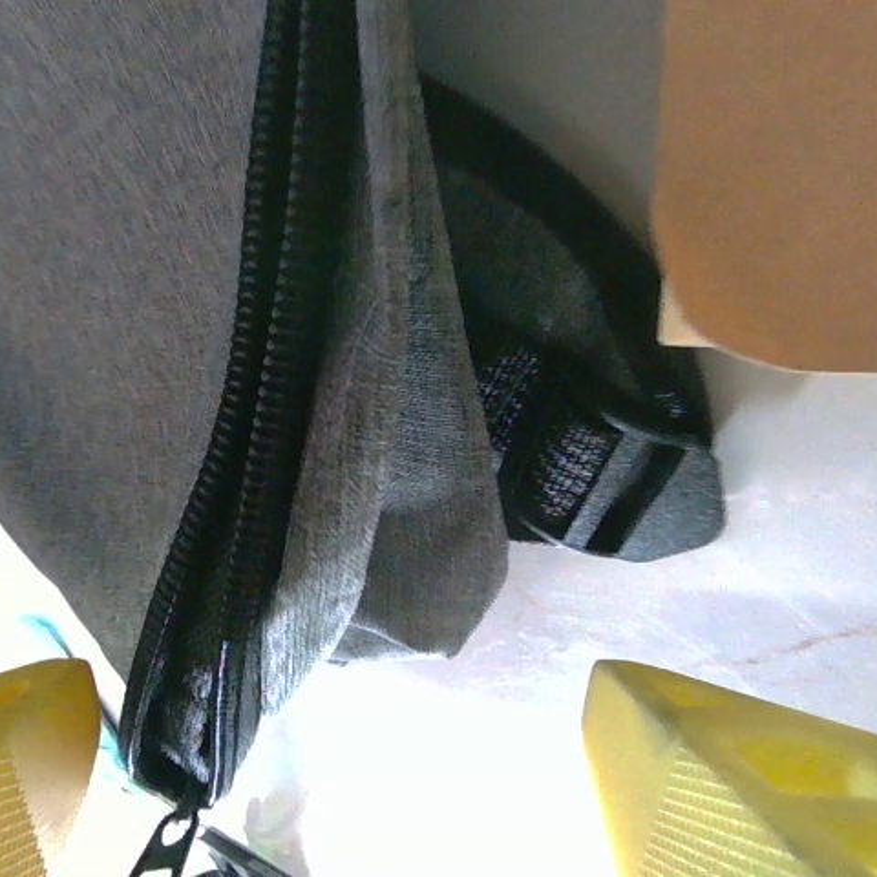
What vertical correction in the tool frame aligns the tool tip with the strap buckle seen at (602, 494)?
Offset is 8 millimetres up.
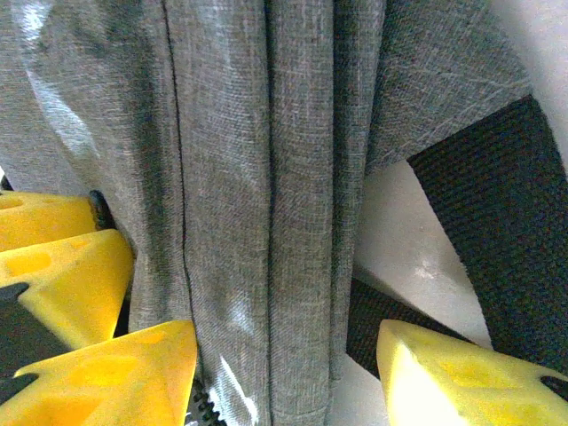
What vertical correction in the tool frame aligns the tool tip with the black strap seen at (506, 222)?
Offset is 36 millimetres up.
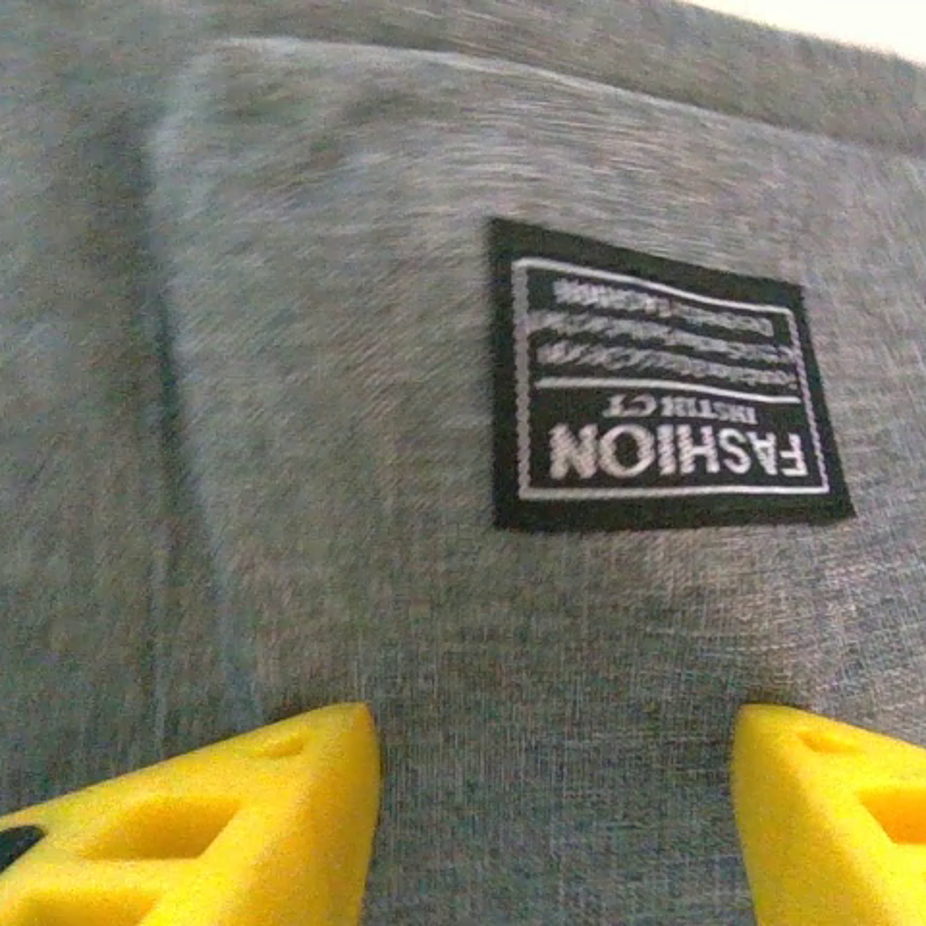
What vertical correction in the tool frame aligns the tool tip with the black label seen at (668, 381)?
Offset is 35 millimetres up.
